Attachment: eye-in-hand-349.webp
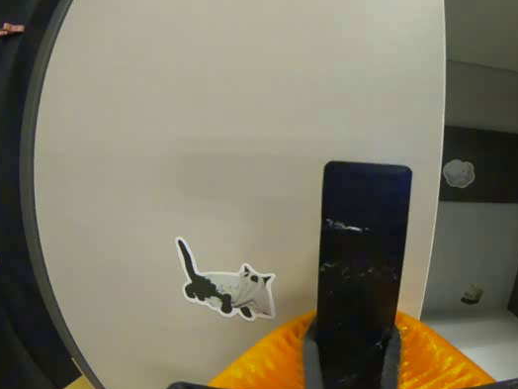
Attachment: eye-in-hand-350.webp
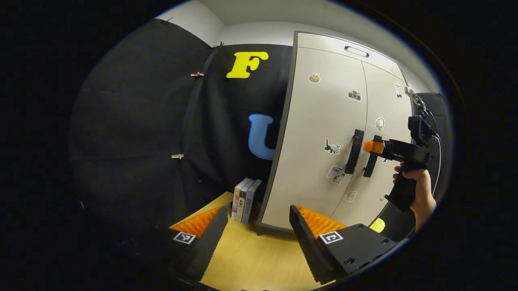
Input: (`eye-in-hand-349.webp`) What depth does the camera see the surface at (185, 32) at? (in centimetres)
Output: Close to 15.4 cm.
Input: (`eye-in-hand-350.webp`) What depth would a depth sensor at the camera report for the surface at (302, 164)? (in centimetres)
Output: Approximately 39.8 cm.
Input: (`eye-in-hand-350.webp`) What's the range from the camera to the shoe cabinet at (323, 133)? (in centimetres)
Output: Estimated at 36.4 cm.
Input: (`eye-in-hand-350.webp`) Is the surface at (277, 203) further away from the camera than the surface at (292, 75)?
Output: Yes.
